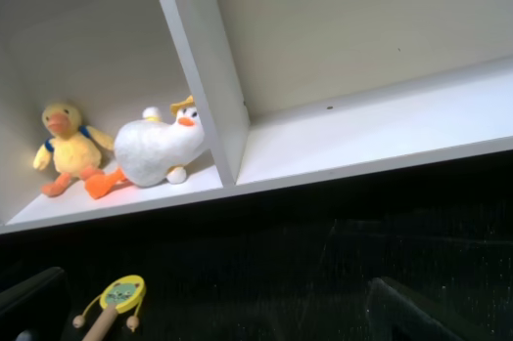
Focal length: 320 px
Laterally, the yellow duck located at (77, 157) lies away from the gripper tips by 21.1 cm left.
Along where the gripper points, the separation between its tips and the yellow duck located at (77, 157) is 33.5 cm.
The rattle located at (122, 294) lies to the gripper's left.
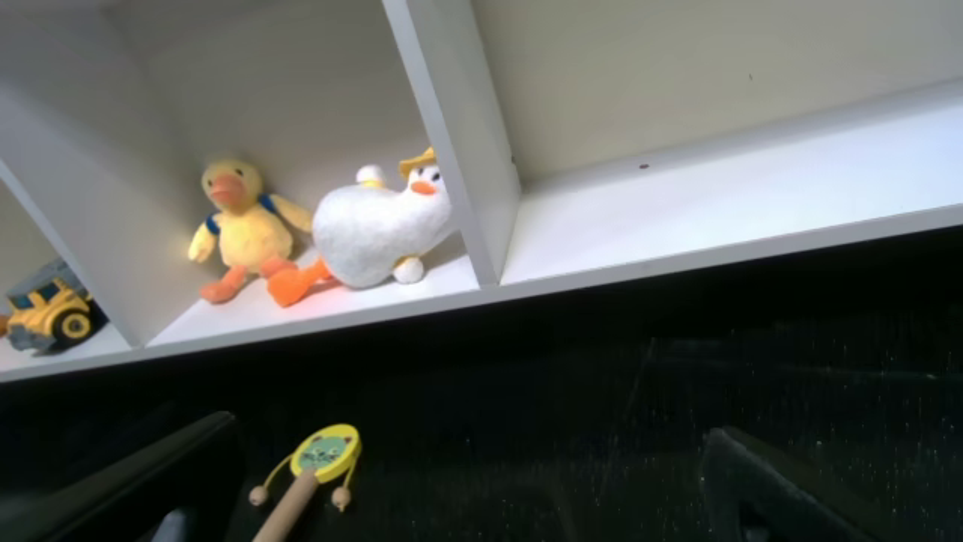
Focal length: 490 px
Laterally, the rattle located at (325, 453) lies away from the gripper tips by 11.1 cm left.
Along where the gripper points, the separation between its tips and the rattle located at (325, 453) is 16.8 cm.
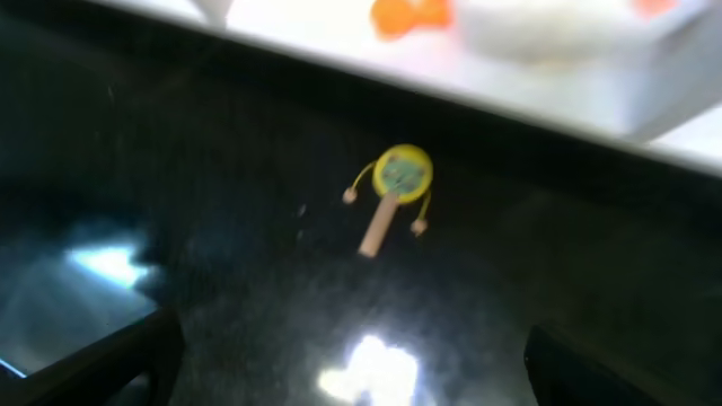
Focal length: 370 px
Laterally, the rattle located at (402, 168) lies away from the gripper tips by 3.3 cm right.
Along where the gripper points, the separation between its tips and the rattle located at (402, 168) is 23.0 cm.
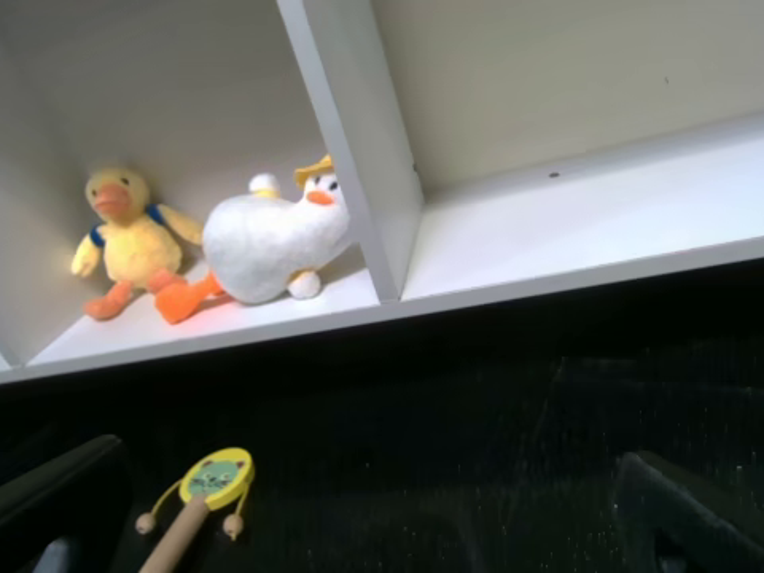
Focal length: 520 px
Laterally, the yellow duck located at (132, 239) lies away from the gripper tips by 22.1 cm left.
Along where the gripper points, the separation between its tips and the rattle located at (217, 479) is 16.8 cm.
